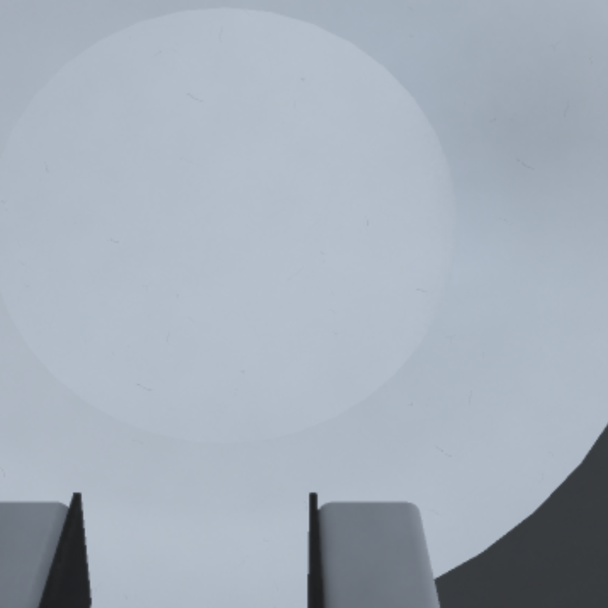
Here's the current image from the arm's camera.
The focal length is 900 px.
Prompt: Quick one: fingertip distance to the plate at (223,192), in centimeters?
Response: 7.1 cm

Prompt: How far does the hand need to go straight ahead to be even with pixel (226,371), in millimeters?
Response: 66 mm

